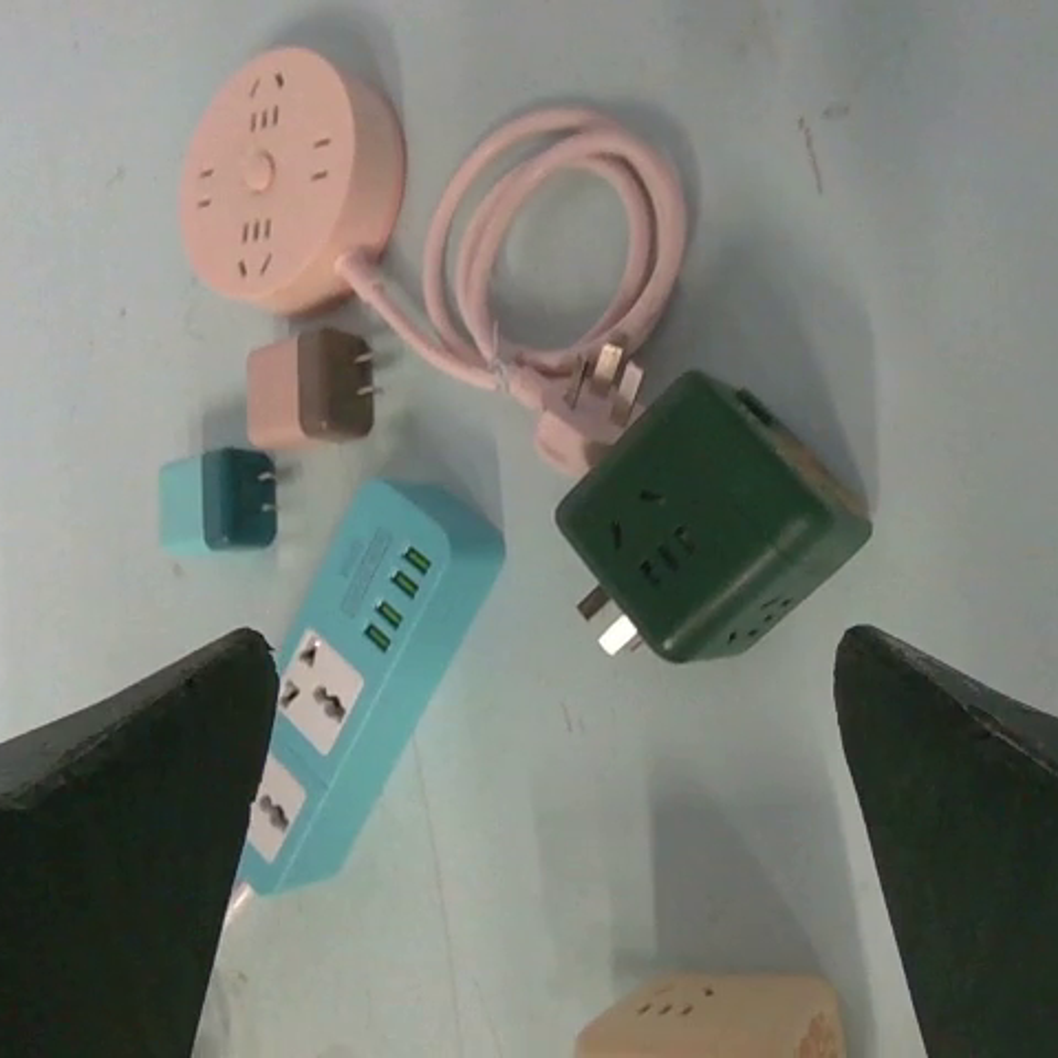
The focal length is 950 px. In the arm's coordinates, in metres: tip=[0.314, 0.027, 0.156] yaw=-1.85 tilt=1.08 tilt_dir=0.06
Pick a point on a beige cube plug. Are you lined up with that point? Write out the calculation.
Beige cube plug: pixel (699, 1015)
Spot straight below the gripper: (835, 632)
Offset right in the image ≈ -0.031 m
Offset up in the image ≈ -0.102 m
Image right, in the arm's axes = (cos(yaw), sin(yaw)) = (cos(-1.85), sin(-1.85)) = (-0.276, -0.961)
Image up, in the arm's axes = (-sin(yaw), cos(yaw)) = (0.961, -0.276)
Move = offset right × image right + offset up × image up = -0.031 × (-0.276, -0.961) + (-0.102) × (0.961, -0.276) = (-0.089, 0.058) m
New position = tip + move = (0.314, 0.027) + (-0.089, 0.058) = (0.225, 0.085) m
Length of the move = √((-0.089)² + 0.058²) = 0.106 m
Lined up (within 0.02 m)? 0.106 ≥ 0.02, so no
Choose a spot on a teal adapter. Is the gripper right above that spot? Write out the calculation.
Teal adapter: pixel (413, 560)
Spot straight below the gripper: (835, 632)
Offset right in the image ≈ -0.131 m
Offset up in the image ≈ 0.026 m
Image right, in the arm's axes = (cos(yaw), sin(yaw)) = (cos(-1.85), sin(-1.85)) = (-0.276, -0.961)
Image up, in the arm's axes = (-sin(yaw), cos(yaw)) = (0.961, -0.276)
Move = offset right × image right + offset up × image up = -0.131 × (-0.276, -0.961) + 0.026 × (0.961, -0.276) = (0.061, 0.119) m
New position = tip + move = (0.314, 0.027) + (0.061, 0.119) = (0.375, 0.146) m
Length of the move = √(0.061² + 0.119²) = 0.134 m
Lined up (within 0.02 m)? 0.134 ≥ 0.02, so no
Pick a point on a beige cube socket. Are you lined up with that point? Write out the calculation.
Beige cube socket: pixel (309, 373)
Spot straight below the gripper: (835, 632)
Offset right in the image ≈ -0.183 m
Offset up in the image ≈ 0.098 m
Image right, in the arm's axes = (cos(yaw), sin(yaw)) = (cos(-1.85), sin(-1.85)) = (-0.276, -0.961)
Image up, in the arm's axes = (-sin(yaw), cos(yaw)) = (0.961, -0.276)
Move = offset right × image right + offset up × image up = -0.183 × (-0.276, -0.961) + 0.098 × (0.961, -0.276) = (0.145, 0.149) m
New position = tip + move = (0.314, 0.027) + (0.145, 0.149) = (0.459, 0.176) m
Length of the move = √(0.145² + 0.149²) = 0.208 m
Lined up (within 0.02 m)? 0.208 ≥ 0.02, so no
